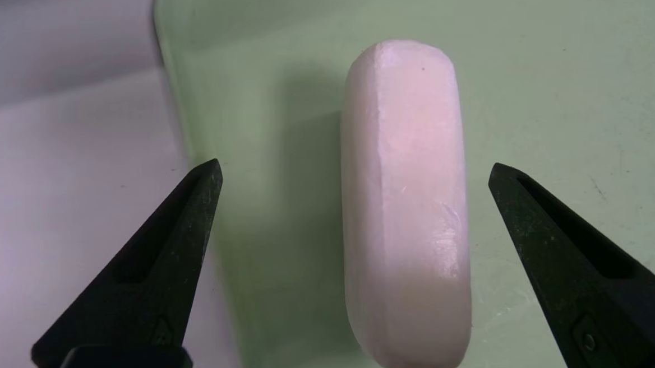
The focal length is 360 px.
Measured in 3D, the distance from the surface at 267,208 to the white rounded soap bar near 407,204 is 7.3 centimeters.
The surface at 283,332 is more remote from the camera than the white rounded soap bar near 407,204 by 5.3 centimeters.
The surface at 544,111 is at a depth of 15.5 centimeters.
